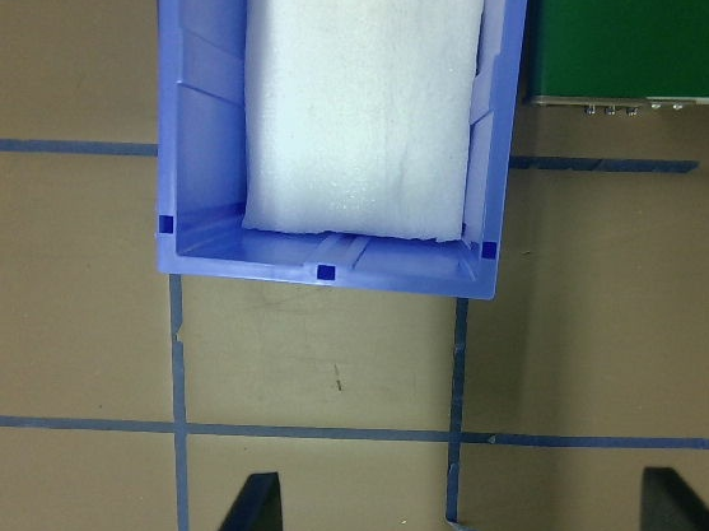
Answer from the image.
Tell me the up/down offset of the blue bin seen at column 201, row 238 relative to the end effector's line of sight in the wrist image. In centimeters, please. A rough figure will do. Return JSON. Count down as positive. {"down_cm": -5}
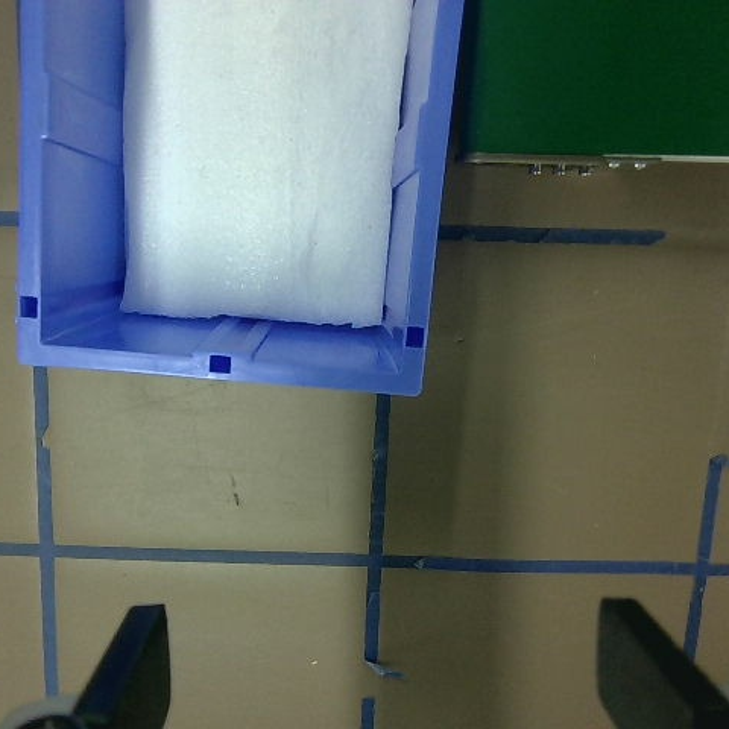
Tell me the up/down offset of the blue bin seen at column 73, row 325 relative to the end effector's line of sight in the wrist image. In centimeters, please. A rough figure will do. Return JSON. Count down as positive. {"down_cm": -5}
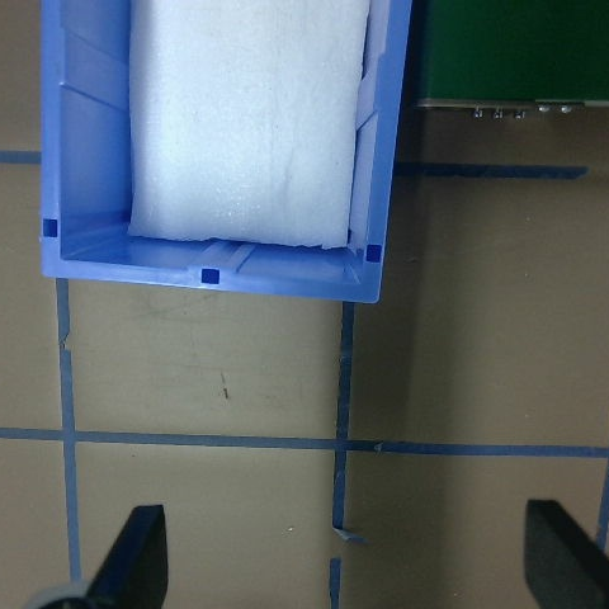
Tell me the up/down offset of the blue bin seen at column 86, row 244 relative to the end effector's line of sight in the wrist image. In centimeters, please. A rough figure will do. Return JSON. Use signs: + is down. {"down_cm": -7}
